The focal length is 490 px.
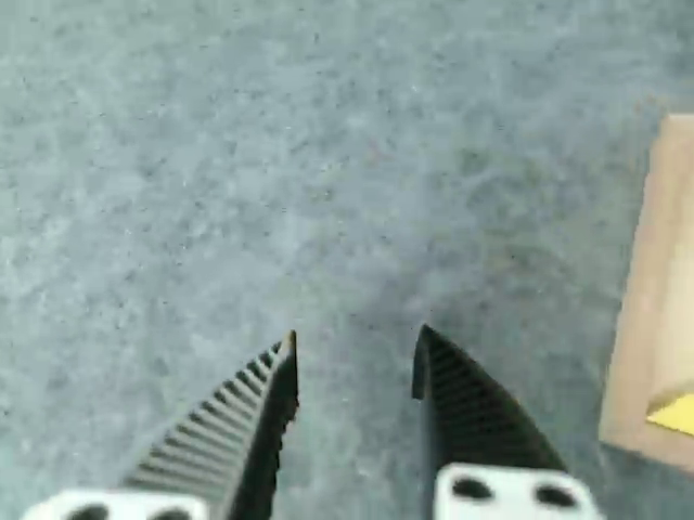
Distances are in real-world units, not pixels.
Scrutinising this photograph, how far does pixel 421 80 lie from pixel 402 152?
2.7 centimetres

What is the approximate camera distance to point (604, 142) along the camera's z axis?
155 millimetres

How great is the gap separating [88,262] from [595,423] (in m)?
0.158

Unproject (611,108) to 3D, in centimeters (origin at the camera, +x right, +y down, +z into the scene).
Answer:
(8.7, -4.6, 15.8)

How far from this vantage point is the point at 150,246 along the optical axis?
16.0 centimetres

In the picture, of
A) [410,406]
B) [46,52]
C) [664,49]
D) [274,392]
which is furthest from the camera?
[46,52]

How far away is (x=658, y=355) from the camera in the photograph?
5.29 inches

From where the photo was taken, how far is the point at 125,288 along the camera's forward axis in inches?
6.17

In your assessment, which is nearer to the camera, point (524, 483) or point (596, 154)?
point (524, 483)

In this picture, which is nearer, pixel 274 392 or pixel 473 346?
pixel 274 392

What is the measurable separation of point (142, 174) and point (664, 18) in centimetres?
18.3

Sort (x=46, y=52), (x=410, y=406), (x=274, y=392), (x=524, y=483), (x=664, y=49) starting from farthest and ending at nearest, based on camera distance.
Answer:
(x=46, y=52) → (x=664, y=49) → (x=410, y=406) → (x=274, y=392) → (x=524, y=483)

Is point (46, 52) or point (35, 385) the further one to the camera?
point (46, 52)

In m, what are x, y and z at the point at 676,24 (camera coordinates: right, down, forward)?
(0.113, -0.076, 0.163)

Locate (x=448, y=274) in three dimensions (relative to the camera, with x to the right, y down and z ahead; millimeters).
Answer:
(33, 6, 147)

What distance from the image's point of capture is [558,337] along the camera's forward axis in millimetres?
139

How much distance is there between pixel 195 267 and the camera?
6.15 inches

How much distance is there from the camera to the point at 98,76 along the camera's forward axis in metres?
0.182

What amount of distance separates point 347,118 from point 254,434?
0.370 feet

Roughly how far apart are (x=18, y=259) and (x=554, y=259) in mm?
171

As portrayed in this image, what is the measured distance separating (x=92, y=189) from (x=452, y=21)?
0.137 m

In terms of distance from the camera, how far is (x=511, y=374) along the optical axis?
13.8 centimetres

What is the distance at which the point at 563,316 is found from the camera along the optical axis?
0.462 feet
